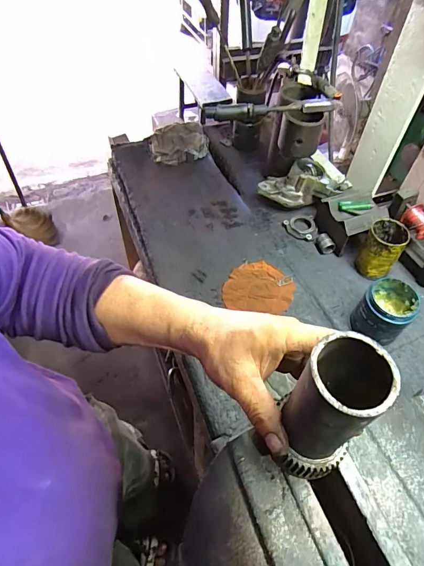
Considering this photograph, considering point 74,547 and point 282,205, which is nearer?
point 74,547

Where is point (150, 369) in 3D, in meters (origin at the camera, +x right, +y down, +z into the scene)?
(-0.249, 0.351, 1.433)

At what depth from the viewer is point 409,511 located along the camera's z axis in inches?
10.49

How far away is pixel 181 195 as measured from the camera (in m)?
0.95

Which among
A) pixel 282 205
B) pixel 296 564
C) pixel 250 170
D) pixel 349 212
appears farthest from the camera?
pixel 250 170

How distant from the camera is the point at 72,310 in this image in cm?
35.1

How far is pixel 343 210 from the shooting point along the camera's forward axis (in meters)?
0.75

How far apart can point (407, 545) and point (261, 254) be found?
0.60m

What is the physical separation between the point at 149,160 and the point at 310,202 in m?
0.48

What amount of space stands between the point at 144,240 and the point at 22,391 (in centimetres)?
55.8

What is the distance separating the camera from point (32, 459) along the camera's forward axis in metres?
0.27

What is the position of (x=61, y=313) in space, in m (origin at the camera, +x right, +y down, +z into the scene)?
(-0.147, 0.029, 0.352)

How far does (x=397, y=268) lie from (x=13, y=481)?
0.77 meters

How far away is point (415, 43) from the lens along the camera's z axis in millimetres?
756

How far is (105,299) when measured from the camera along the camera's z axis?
13.73 inches

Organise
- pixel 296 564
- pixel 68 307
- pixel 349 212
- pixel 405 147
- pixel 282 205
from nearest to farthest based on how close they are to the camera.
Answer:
pixel 296 564 < pixel 68 307 < pixel 349 212 < pixel 282 205 < pixel 405 147

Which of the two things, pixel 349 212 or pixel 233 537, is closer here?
pixel 233 537

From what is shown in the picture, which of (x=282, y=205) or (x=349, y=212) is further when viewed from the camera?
(x=282, y=205)

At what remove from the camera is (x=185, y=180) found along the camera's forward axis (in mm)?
973

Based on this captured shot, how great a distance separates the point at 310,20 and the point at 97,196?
1.69 meters

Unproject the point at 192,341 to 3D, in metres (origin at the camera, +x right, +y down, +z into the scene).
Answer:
(-0.017, 0.052, 0.314)

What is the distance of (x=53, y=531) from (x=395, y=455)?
11.25 inches

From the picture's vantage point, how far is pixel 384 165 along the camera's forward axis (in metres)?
0.95
